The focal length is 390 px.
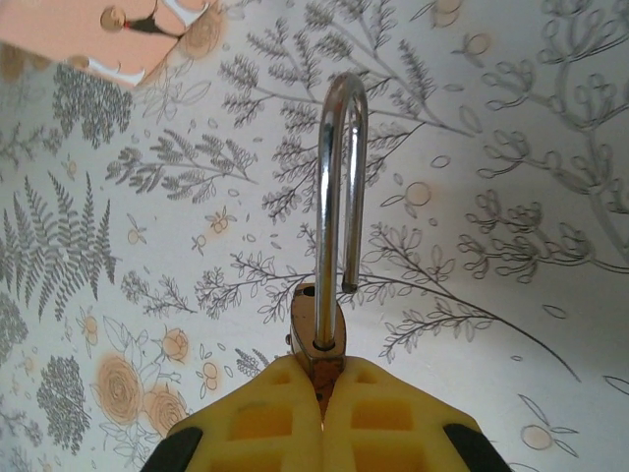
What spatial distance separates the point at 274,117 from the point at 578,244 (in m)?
0.126

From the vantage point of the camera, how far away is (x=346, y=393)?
0.073 meters

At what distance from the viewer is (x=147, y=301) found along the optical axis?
21.0 centimetres

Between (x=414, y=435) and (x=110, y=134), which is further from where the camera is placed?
(x=110, y=134)

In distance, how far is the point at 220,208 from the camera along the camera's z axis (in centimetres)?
18.6

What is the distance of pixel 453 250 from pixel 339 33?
98mm

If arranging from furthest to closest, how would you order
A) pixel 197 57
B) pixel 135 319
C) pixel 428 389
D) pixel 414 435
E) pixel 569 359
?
pixel 135 319
pixel 197 57
pixel 428 389
pixel 569 359
pixel 414 435

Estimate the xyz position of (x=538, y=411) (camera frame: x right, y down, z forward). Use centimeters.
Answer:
(7.2, 5.7, 12.4)

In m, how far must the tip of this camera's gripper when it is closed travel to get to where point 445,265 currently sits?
0.067

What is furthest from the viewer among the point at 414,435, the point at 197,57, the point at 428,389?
the point at 197,57

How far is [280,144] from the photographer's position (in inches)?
6.68

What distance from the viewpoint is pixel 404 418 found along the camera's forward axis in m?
0.069

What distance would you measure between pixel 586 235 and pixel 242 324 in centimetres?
14.0

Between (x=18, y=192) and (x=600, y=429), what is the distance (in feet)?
1.161

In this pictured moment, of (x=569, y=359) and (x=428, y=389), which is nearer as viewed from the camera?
(x=569, y=359)

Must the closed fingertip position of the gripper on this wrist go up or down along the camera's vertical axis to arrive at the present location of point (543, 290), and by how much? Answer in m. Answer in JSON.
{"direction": "up", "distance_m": 0.018}

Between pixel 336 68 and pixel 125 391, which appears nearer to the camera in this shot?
pixel 336 68

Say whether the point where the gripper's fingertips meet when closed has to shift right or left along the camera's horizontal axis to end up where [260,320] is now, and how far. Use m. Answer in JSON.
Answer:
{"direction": "left", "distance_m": 0.027}

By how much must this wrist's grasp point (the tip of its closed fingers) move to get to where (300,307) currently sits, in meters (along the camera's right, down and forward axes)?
(-0.005, -0.018, 0.003)

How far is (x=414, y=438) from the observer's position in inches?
2.36

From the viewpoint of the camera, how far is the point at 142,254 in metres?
0.212

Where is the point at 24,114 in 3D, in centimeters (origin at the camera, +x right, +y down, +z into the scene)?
(-20.9, -8.6, 27.0)

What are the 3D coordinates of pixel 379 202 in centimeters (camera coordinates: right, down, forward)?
(2.4, -1.3, 14.8)

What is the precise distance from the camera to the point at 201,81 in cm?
19.1

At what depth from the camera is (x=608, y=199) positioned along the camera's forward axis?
0.115 m

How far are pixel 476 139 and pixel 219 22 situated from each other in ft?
0.445

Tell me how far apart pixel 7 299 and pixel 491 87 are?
34.2 centimetres
